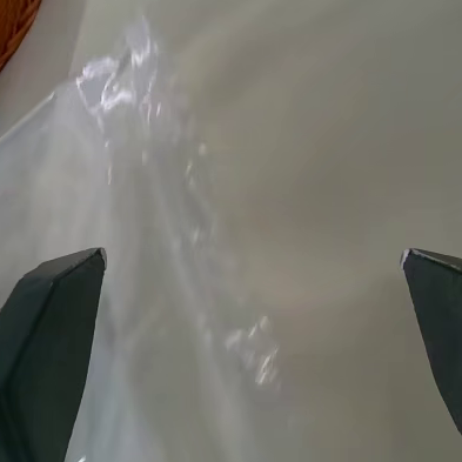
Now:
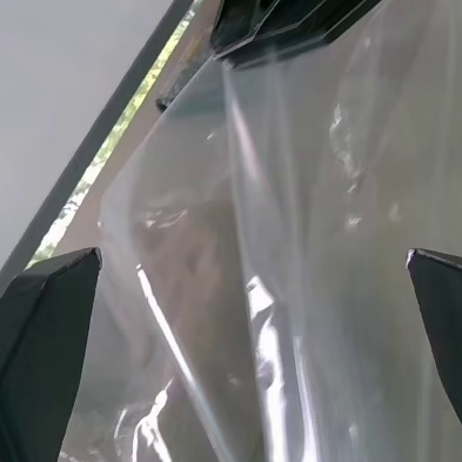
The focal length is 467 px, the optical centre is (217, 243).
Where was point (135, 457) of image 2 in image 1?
out of view
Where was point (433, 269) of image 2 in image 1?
on the gripper
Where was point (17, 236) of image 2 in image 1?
out of view
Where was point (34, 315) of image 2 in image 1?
on the gripper
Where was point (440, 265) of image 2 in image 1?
on the gripper
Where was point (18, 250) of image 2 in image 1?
out of view
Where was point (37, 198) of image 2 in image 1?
out of view
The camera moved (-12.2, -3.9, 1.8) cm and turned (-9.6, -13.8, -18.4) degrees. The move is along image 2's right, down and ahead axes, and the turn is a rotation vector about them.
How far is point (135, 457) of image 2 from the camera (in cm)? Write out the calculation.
In image 1: out of view, so can't triangulate
Depth ≈ 23.8 cm
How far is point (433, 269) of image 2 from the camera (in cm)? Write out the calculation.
In image 1: it moves with the camera, so can't triangulate
Depth ≈ 9.6 cm
